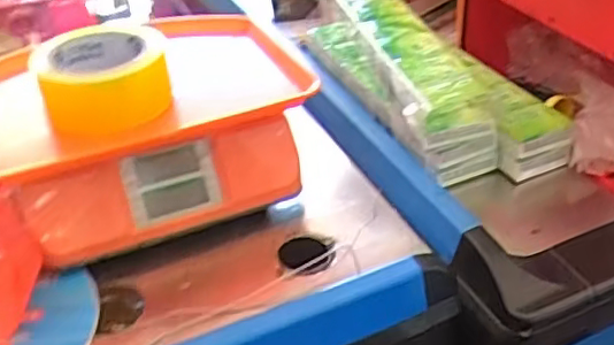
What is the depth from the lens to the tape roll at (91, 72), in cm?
63.3
